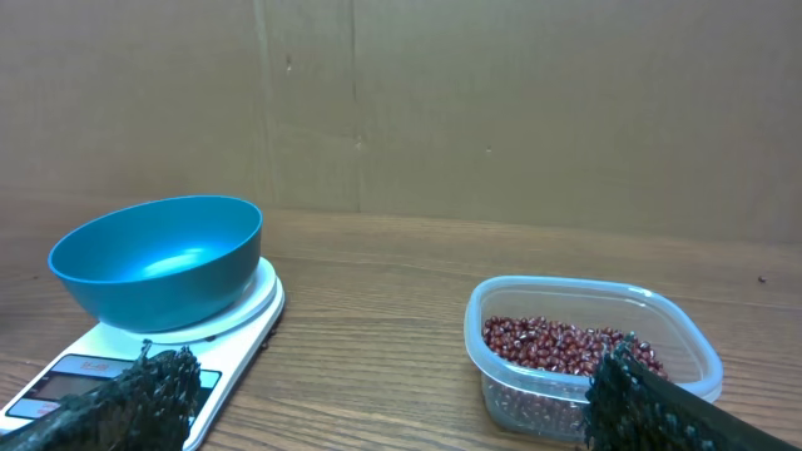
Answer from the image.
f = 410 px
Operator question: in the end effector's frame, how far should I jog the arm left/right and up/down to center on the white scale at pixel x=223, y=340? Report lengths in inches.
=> 5.9 inches left, 6.4 inches down
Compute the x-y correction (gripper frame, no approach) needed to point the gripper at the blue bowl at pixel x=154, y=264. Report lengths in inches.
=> 9.9 inches left, 5.5 inches down
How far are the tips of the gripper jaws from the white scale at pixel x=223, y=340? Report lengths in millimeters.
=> 299 millimeters
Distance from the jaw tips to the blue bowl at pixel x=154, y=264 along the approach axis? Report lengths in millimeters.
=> 285 millimeters
